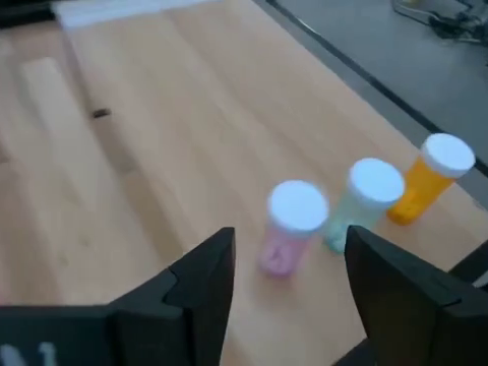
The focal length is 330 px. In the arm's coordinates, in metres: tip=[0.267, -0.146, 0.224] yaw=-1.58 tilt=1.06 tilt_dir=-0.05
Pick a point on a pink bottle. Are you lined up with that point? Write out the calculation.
Pink bottle: at (286, 229)
Going straight down, the gripper lands at: (266, 322)
Error right in the picture: about 0.003 m
Error up in the picture: about 0.022 m
Picture right, in the arm's axes = (cos(yaw), sin(yaw)) = (cos(-1.58), sin(-1.58)) = (-0.009, -1.000)
Picture up, in the arm's axes = (-sin(yaw), cos(yaw)) = (1.000, -0.009)
Move = error right * picture right + error up * picture up = 0.003 * (-0.009, -1.000) + 0.022 * (1.000, -0.009) = (0.022, -0.003) m
Target = tip + move = (0.267, -0.146) + (0.022, -0.003) = (0.289, -0.149) m
Length of the move = sqrt(0.022^2 + (-0.003)^2) = 0.022 m
Lined up (within 0.02 m)? 0.022 >= 0.02, so no
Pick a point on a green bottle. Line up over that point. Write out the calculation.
Green bottle: at (363, 203)
Going straight down, the gripper lands at: (266, 322)
Error right in the picture: about 0.042 m
Error up in the picture: about 0.039 m
Picture right, in the arm's axes = (cos(yaw), sin(yaw)) = (cos(-1.58), sin(-1.58)) = (-0.009, -1.000)
Picture up, in the arm's axes = (-sin(yaw), cos(yaw)) = (1.000, -0.009)
Move = error right * picture right + error up * picture up = 0.042 * (-0.009, -1.000) + 0.039 * (1.000, -0.009) = (0.039, -0.042) m
Target = tip + move = (0.267, -0.146) + (0.039, -0.042) = (0.306, -0.188) m
Length of the move = sqrt(0.039^2 + (-0.042)^2) = 0.057 m
Lined up already (within 0.02 m)? 0.057 >= 0.02, so no
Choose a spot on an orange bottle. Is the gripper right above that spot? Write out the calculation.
Orange bottle: at (430, 178)
Going straight down, the gripper lands at: (266, 322)
Error right in the picture: about 0.087 m
Error up in the picture: about 0.065 m
Picture right, in the arm's axes = (cos(yaw), sin(yaw)) = (cos(-1.58), sin(-1.58)) = (-0.009, -1.000)
Picture up, in the arm's axes = (-sin(yaw), cos(yaw)) = (1.000, -0.009)
Move = error right * picture right + error up * picture up = 0.087 * (-0.009, -1.000) + 0.065 * (1.000, -0.009) = (0.064, -0.088) m
Target = tip + move = (0.267, -0.146) + (0.064, -0.088) = (0.331, -0.234) m
Length of the move = sqrt(0.064^2 + (-0.088)^2) = 0.109 m
Lined up (within 0.02 m)? 0.109 >= 0.02, so no
